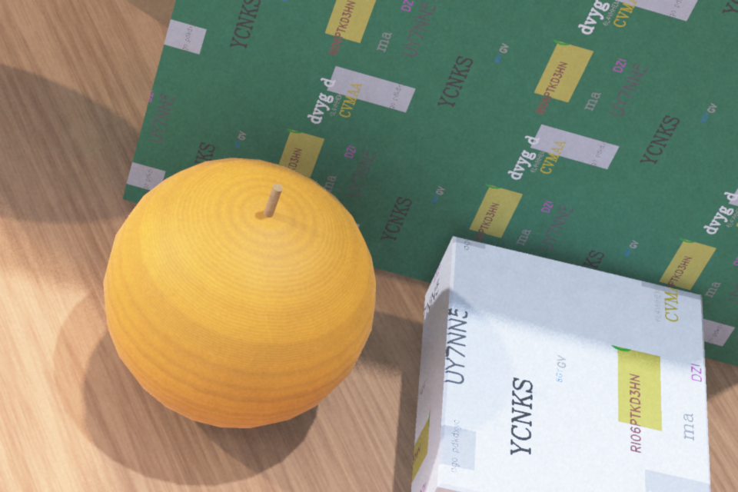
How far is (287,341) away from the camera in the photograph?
1.639 feet

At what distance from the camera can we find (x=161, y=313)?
0.50 meters

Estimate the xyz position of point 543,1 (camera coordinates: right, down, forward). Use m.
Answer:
(0.044, -0.061, 0.507)

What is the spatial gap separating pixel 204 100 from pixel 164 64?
16 millimetres

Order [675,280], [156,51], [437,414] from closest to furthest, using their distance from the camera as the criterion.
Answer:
1. [437,414]
2. [675,280]
3. [156,51]

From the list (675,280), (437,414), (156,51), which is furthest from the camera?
(156,51)

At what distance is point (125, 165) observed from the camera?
0.59 m

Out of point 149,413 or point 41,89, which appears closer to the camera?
point 149,413

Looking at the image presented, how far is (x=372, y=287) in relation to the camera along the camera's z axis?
0.52 meters

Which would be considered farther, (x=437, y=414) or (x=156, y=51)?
(x=156, y=51)

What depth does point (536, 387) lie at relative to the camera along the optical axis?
541mm

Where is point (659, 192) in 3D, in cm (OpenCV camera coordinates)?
(7.9, -1.5, 55.3)

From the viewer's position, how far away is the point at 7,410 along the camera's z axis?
1.729 feet

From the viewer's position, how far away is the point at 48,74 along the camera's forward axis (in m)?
0.60

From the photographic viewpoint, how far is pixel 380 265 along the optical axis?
0.59 metres

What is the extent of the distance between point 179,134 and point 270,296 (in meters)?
0.08

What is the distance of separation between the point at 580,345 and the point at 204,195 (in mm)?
116

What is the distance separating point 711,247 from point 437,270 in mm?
79

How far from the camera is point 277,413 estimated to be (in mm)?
516

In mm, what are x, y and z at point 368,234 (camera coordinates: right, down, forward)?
(0, -3, 580)

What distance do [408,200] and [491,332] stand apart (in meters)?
0.05

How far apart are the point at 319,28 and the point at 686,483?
15.3cm

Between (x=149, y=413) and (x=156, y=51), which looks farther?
(x=156, y=51)
